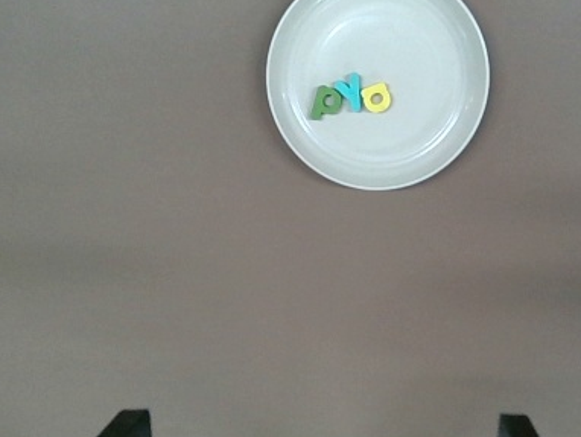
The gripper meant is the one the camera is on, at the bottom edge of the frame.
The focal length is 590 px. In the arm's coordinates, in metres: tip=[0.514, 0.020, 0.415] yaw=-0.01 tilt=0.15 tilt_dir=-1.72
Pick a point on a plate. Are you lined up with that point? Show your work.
Plate: pixel (384, 23)
Going straight down, the gripper lands at: (361, 161)
Error right in the picture ~ 0.022 m
Error up in the picture ~ 0.124 m
Picture right, in the arm's axes = (cos(yaw), sin(yaw)) = (cos(-0.01), sin(-0.01)) = (1.000, -0.010)
Picture up, in the arm's axes = (-sin(yaw), cos(yaw)) = (0.010, 1.000)
Move = error right * picture right + error up * picture up = 0.022 * (1.000, -0.010) + 0.124 * (0.010, 1.000) = (0.023, 0.124) m
Goal = tip + move = (0.514, 0.020) + (0.023, 0.124) = (0.537, 0.144) m
Length of the move = sqrt(0.023**2 + 0.124**2) = 0.126 m
Lined up (within 0.02 m)? 0.126 >= 0.02, so no
